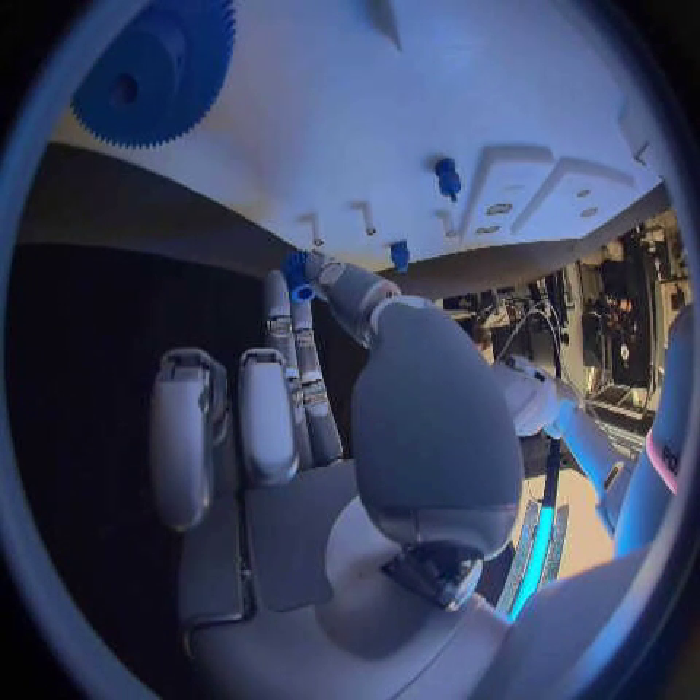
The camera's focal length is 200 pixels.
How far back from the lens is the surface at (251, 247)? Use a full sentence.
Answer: The depth of the surface at (251, 247) is 6.2 inches.
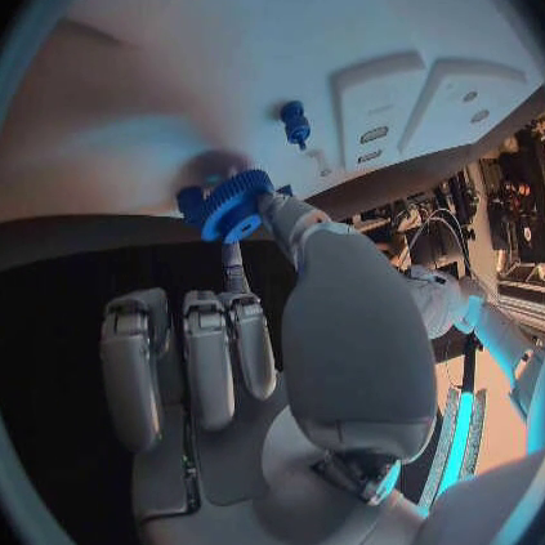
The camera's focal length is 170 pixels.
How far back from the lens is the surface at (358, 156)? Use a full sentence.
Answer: The depth of the surface at (358, 156) is 5.3 inches.
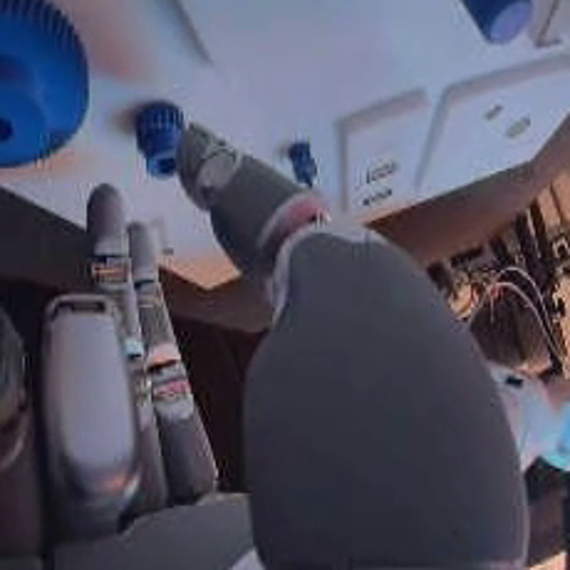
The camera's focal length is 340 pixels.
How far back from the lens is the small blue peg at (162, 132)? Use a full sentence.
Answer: The depth of the small blue peg at (162, 132) is 4.8 inches.
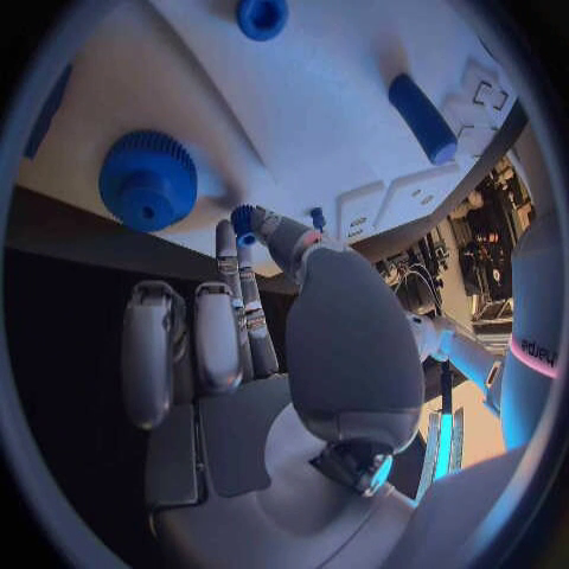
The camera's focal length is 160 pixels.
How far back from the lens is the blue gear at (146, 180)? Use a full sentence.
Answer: The depth of the blue gear at (146, 180) is 2.2 inches.
